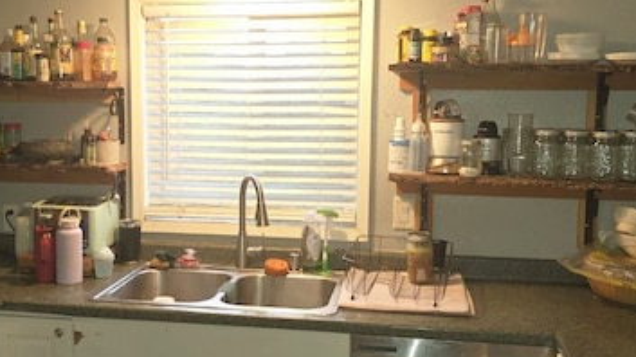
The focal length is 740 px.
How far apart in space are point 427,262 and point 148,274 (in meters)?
1.03

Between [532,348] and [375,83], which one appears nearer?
[532,348]

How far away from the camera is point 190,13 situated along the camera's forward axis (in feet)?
9.34

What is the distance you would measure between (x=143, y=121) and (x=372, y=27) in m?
0.98

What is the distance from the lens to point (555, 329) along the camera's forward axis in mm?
2192

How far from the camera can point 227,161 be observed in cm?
292

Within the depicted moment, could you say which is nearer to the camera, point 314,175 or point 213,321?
point 213,321

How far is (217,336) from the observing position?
228 cm

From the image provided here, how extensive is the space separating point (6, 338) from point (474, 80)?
1.83 metres

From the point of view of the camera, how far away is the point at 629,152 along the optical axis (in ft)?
8.30

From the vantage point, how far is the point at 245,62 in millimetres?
2842

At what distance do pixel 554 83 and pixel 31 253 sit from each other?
6.50 feet

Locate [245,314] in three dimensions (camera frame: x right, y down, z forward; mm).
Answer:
(-222, 416, 2264)

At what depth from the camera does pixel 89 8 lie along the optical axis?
2.90 meters

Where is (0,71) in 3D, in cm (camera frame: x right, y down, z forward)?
(-122, -41, 278)

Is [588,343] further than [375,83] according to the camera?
No

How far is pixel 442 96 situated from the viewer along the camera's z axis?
2740 millimetres

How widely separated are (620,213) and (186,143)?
160 centimetres

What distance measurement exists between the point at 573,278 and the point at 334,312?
970 mm

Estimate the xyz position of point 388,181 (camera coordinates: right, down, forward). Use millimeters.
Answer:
(262, 10, 2811)

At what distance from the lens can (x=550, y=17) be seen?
2.66m
